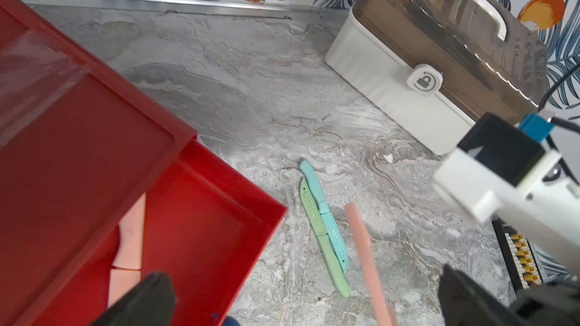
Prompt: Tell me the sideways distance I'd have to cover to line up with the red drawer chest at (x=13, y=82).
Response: 18.6 centimetres to the left, roughly.

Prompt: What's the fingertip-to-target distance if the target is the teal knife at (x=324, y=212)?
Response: Approximately 37.4 centimetres.

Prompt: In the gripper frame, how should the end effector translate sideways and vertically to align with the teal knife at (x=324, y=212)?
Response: The alignment correction needed for the teal knife at (x=324, y=212) in the gripper frame is 2.6 centimetres to the right and 23.5 centimetres down.

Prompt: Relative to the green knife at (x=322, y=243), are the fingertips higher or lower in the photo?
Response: The fingertips are lower in the photo.

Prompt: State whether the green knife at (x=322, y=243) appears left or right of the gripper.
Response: I'm going with right.

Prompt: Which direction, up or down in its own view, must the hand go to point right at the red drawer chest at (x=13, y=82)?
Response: Head up to aim at the red drawer chest at (x=13, y=82).

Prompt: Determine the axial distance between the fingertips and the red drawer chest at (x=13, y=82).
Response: Approx. 11.2 centimetres.

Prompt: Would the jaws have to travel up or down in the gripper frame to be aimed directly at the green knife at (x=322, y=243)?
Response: In the gripper's own frame, pointing straight at the green knife at (x=322, y=243) requires the gripper to move down.

